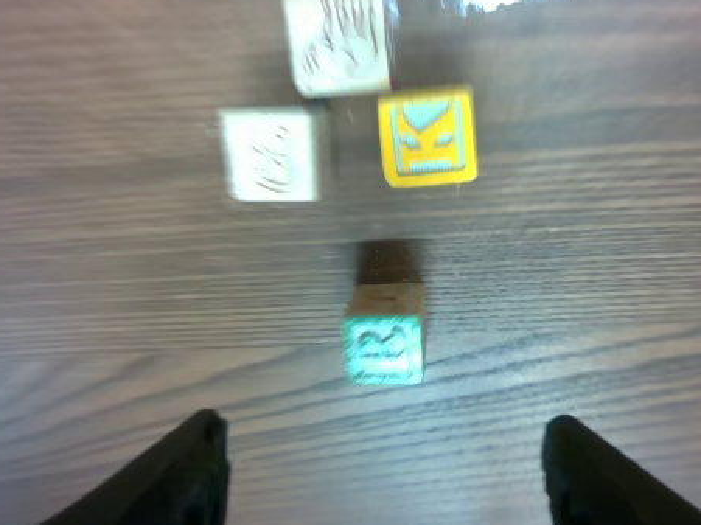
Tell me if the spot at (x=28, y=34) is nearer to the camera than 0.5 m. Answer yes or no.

Yes

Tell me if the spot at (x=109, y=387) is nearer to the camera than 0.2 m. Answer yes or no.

No

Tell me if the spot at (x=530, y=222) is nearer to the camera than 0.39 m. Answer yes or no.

Yes

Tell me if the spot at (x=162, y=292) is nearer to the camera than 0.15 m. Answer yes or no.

No

